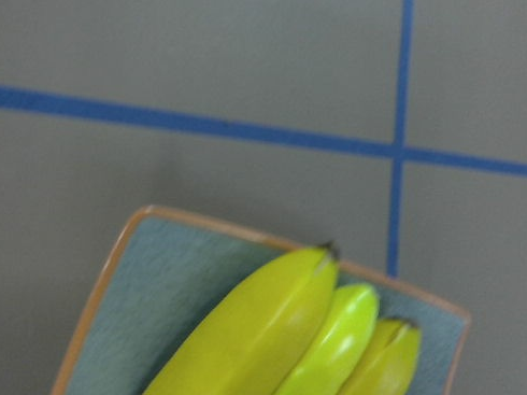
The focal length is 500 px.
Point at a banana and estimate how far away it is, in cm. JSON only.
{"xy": [245, 347], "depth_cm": 20.0}
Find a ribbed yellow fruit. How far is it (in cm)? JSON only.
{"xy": [376, 385], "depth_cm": 23.0}
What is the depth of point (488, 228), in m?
0.39
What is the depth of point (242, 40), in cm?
29.3
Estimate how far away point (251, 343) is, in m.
0.20
